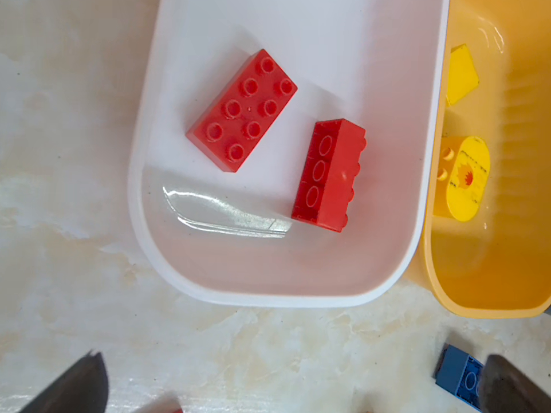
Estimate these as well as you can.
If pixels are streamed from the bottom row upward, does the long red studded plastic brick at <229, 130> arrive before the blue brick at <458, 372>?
No
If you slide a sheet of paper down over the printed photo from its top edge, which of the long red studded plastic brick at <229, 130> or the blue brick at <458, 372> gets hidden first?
The long red studded plastic brick
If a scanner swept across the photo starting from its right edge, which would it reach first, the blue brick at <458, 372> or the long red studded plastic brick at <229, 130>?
The blue brick
